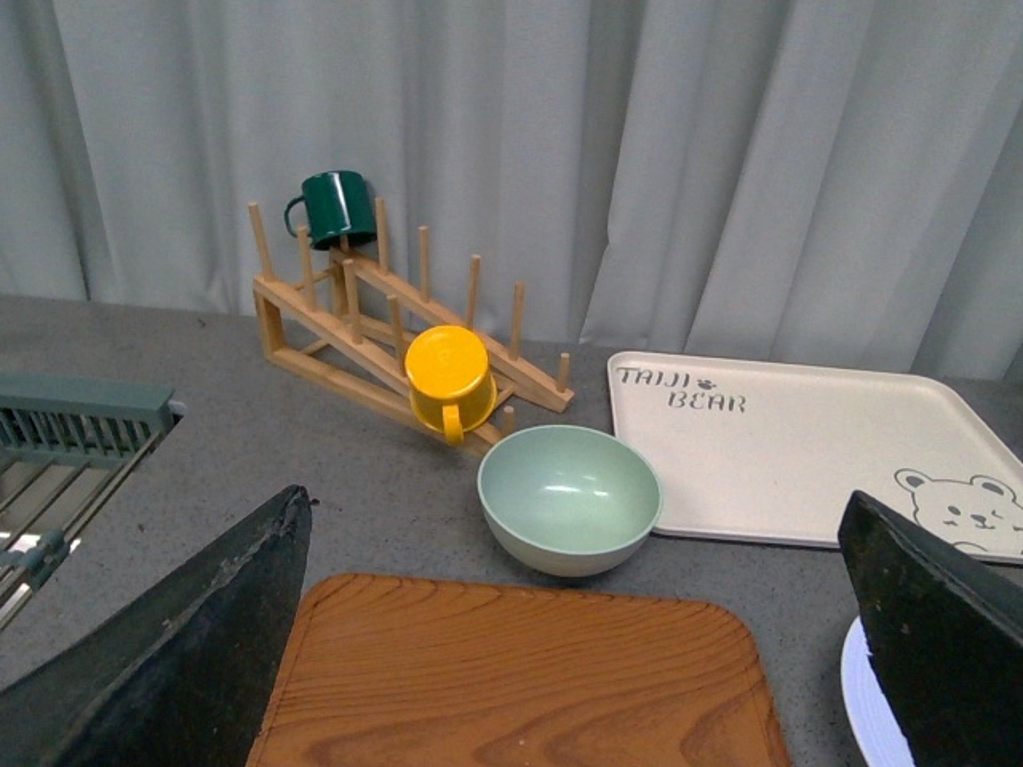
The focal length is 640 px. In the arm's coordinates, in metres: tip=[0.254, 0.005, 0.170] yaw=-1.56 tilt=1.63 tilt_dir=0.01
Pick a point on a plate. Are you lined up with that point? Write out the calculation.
Plate: pixel (855, 703)
Where the gripper would land, going straight down: below the picture
Gap right in the picture ≈ 0.198 m
Gap up in the picture ≈ 0.162 m
Picture right, in the arm's axes = (cos(yaw), sin(yaw)) = (cos(-1.56), sin(-1.56)) = (0.011, -1.000)
Picture up, in the arm's axes = (-sin(yaw), cos(yaw)) = (1.000, 0.011)
Move = gap right × picture right + gap up × picture up = 0.198 × (0.011, -1.000) + 0.162 × (1.000, 0.011) = (0.164, -0.196) m
Goal = tip + move = (0.254, 0.005) + (0.164, -0.196) = (0.418, -0.191) m
Distance to move = √(0.164² + (-0.196)²) = 0.256 m
Lined up (within 0.02 m)? 0.256 ≥ 0.02, so no
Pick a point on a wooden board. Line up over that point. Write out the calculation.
Wooden board: pixel (512, 673)
Where the gripper would land, going straight down: below the picture
Gap right in the picture ≈ 0.000 m
Gap up in the picture ≈ 0.187 m
Picture right, in the arm's axes = (cos(yaw), sin(yaw)) = (cos(-1.56), sin(-1.56)) = (0.011, -1.000)
Picture up, in the arm's axes = (-sin(yaw), cos(yaw)) = (1.000, 0.011)
Move = gap right × picture right + gap up × picture up = 0.000 × (0.011, -1.000) + 0.187 × (1.000, 0.011) = (0.187, 0.002) m
Goal = tip + move = (0.254, 0.005) + (0.187, 0.002) = (0.441, 0.007) m
Distance to move = √(0.187² + 0.002²) = 0.187 m
Lined up before moving (within 0.02 m)? 0.187 ≥ 0.02, so no
